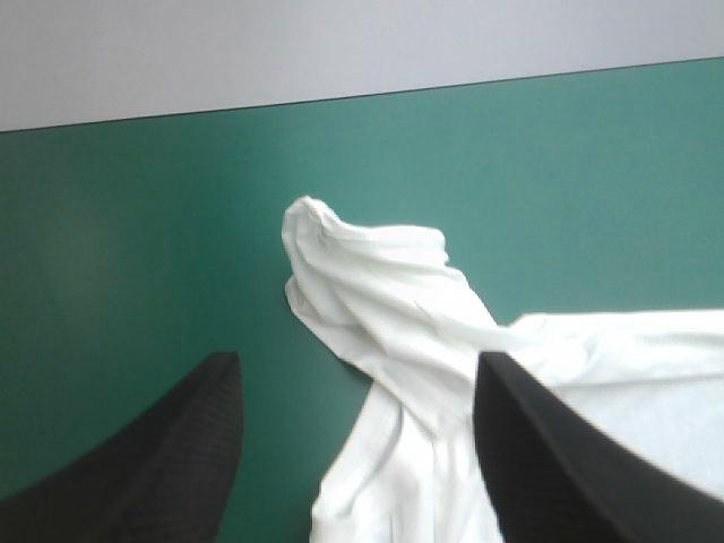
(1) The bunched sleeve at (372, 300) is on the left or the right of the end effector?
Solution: Right.
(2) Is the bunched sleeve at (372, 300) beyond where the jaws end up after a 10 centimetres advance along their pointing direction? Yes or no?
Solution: Yes.
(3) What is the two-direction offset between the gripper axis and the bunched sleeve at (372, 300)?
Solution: Right 1.2 centimetres, then down 11.7 centimetres.
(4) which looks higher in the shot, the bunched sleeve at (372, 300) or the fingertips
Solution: The bunched sleeve at (372, 300).
